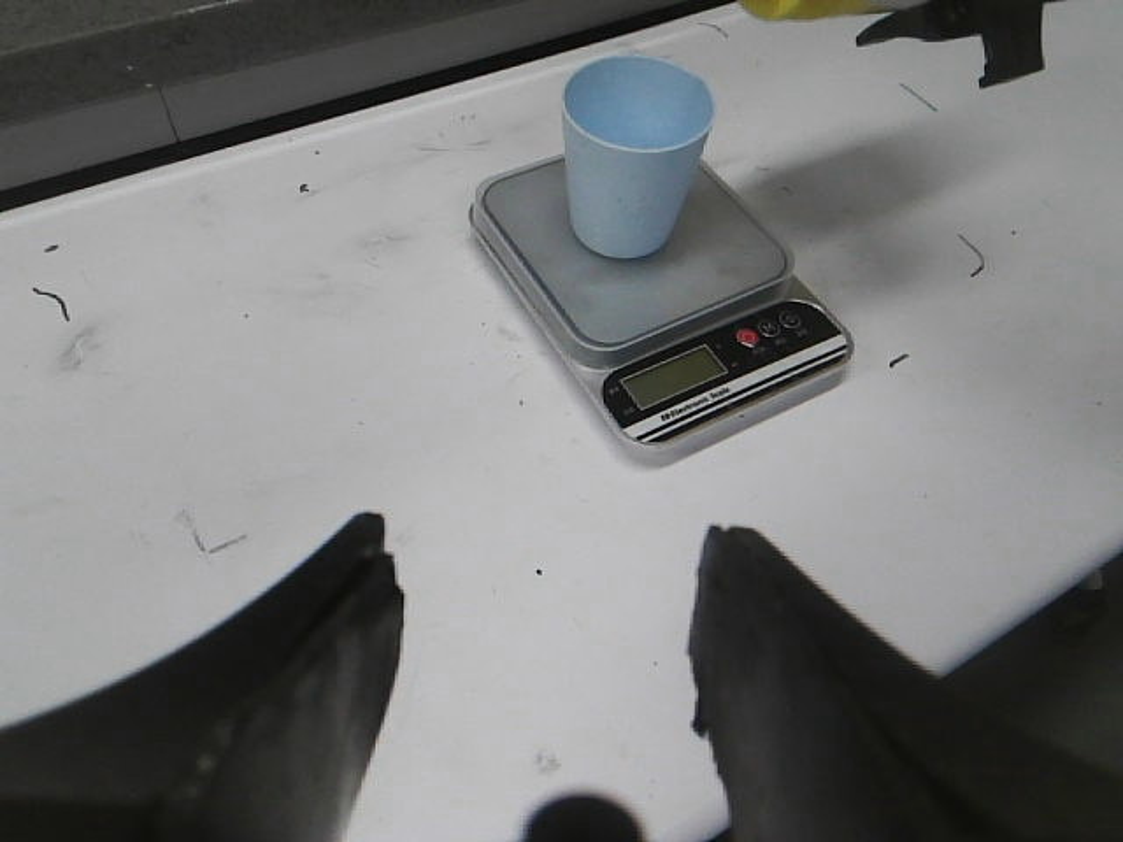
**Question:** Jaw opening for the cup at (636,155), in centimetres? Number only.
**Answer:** 6.5

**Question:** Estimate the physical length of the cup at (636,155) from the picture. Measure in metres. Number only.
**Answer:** 0.100

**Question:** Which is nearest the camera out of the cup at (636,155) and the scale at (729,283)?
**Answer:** cup

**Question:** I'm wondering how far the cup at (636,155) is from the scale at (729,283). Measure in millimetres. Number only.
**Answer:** 103

